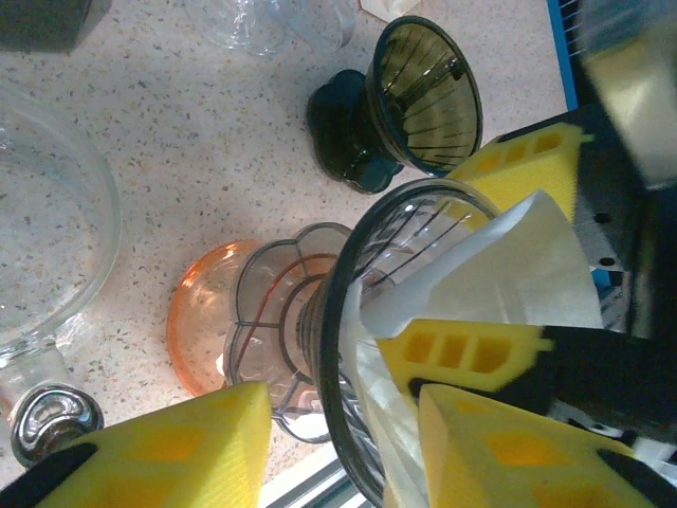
Right or left: which way would the filter @ 517,277 need to move to be horizontally centred in the frame?
Left

Does a move to the right take the gripper away from the dripper @ 279,319?
Yes

Say the robot moves its gripper 6.2 centimetres forward in the direction it's pointing. Would the fingertips end up past where they'd be level with the filter @ 517,277?
Yes

Moving forward 5 centimetres, would the gripper's fingertips stop short of the dripper @ 279,319?
Yes

